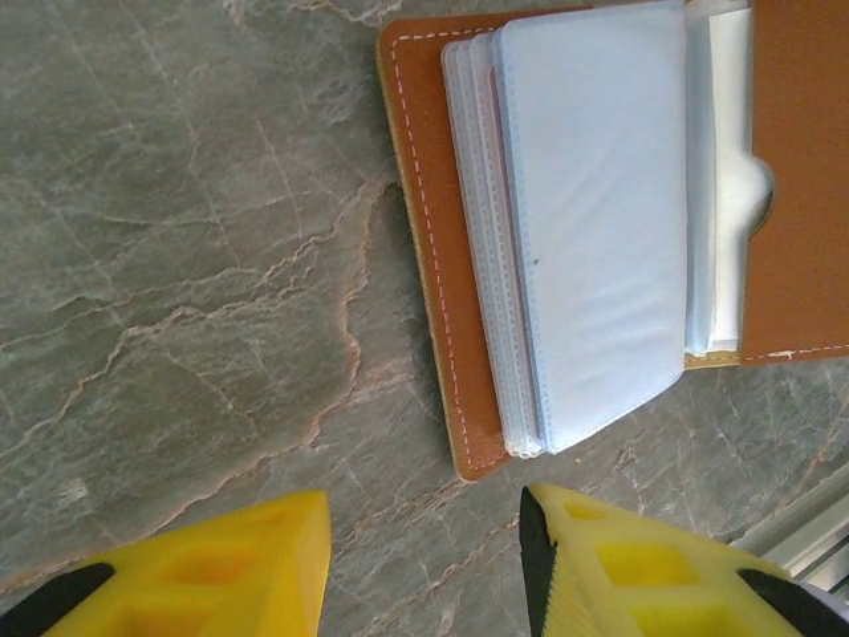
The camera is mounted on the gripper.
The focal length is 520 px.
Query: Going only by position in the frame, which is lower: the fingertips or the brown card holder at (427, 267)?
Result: the fingertips
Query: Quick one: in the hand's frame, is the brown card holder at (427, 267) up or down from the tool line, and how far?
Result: up by 1.3 inches
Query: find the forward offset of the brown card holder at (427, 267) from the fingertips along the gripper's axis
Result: 1.4 inches
